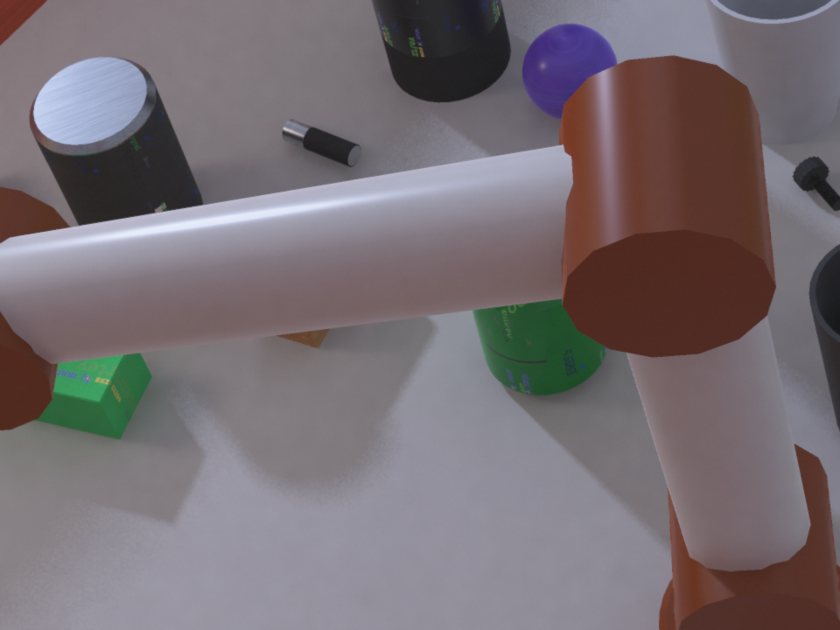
depth from camera for the can located at <111, 142>
[centimeters]
Answer: 111.9 centimeters
Where along the depth axis is the battery located at <321, 143>, counting from the camera in centimeters?
Answer: 122.0 centimeters
Please report the distance between the lens and the bolt located at <815, 179>. [centimeters]
Answer: 113.5 centimeters
Taking depth into account, what's the distance between the battery located at <321, 143> and the ball located at <563, 64> in centimeters?
Answer: 15.7 centimeters
So how far away from us is the ball located at <563, 64> in this picture in centimeters?
Answer: 116.9 centimeters
